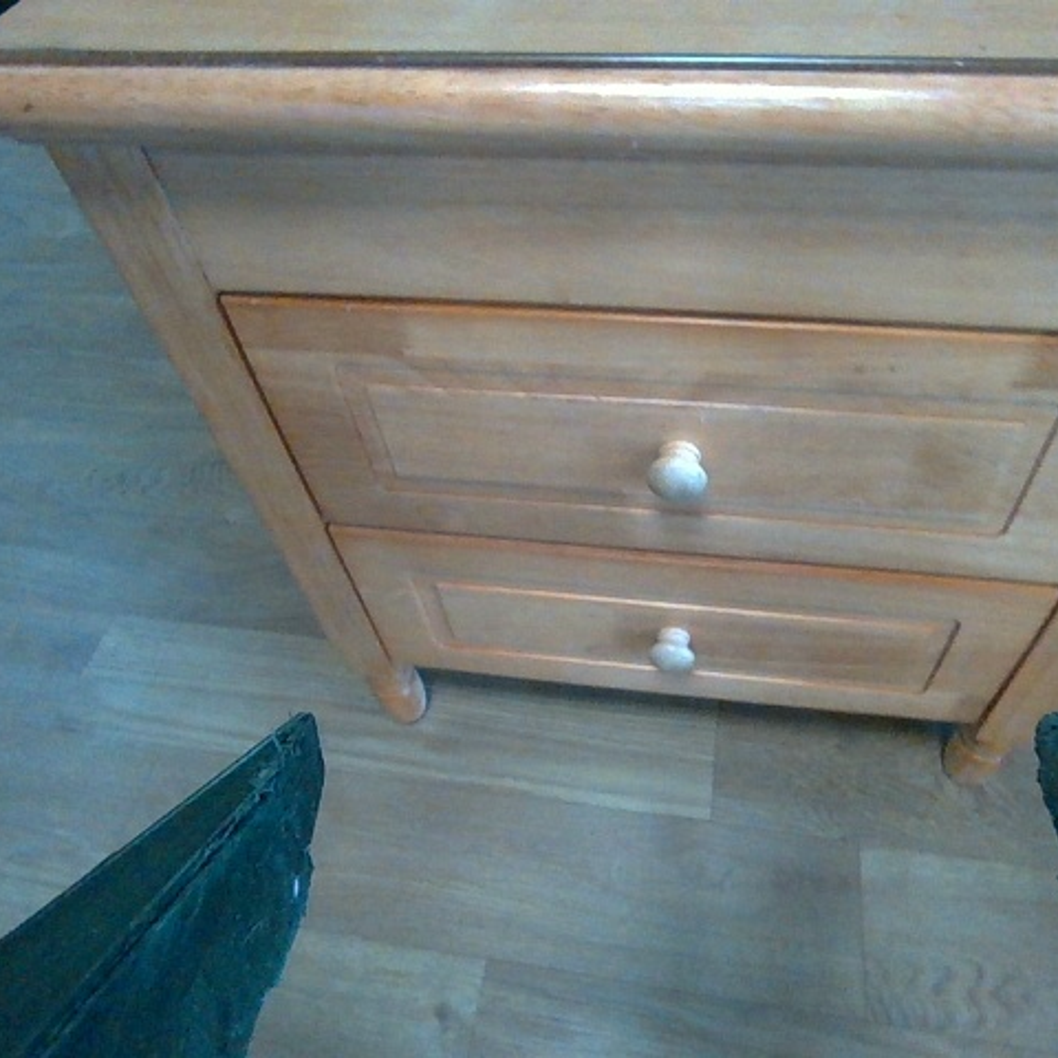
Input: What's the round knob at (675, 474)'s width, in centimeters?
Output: 2.3
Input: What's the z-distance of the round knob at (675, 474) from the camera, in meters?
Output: 0.360
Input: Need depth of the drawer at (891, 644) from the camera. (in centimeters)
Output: 47.2
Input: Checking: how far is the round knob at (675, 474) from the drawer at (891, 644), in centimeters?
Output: 18.9
